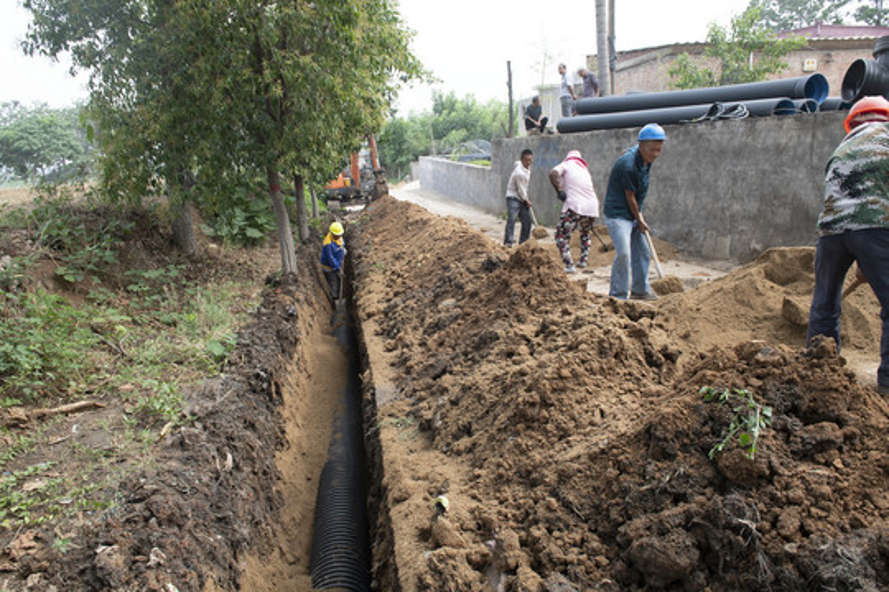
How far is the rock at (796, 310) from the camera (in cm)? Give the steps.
Endpoints: (800, 296), (800, 328)
Actual size ≈ 25.1 cm
Size in pixels = 328 − 296 = 32 px
Focal length ≈ 540 px
Depth = focal length × actual size ÷ size in pixels = 540 × 25.1 ÷ 32 = 423.6 cm
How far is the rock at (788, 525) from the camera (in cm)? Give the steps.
Endpoints: (789, 506), (789, 540)
Actual size ≈ 11.3 cm
Size in pixels = 540 − 506 = 34 px
Depth = focal length × actual size ÷ size in pixels = 540 × 11.3 ÷ 34 = 179.5 cm
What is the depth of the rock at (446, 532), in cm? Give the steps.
Endpoints: (436, 518), (462, 548)
Actual size ≈ 18.4 cm
Size in pixels = √((462 − 436)² + (548 − 518)²) = 40 px
Depth = focal length × actual size ÷ size in pixels = 540 × 18.4 ÷ 40 = 248.4 cm
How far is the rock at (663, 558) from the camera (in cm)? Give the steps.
Endpoints: (632, 567), (693, 542)
Actual size ≈ 23.2 cm
Size in pixels = √((693 − 632)² + (567 − 542)²) = 66 px
Depth = focal length × actual size ÷ size in pixels = 540 × 23.2 ÷ 66 = 189.8 cm
